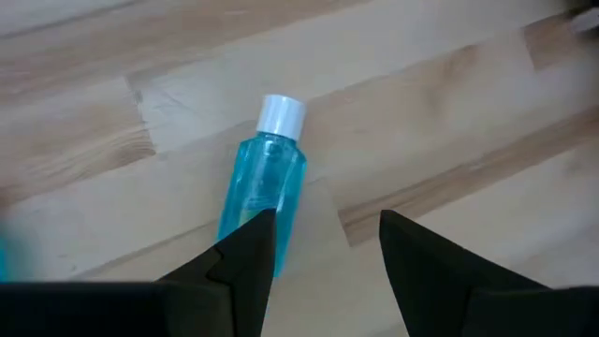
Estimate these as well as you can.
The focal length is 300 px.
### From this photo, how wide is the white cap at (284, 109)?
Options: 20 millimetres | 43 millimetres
20 millimetres

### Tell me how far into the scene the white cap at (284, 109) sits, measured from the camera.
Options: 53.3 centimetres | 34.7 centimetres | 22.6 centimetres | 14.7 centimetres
14.7 centimetres

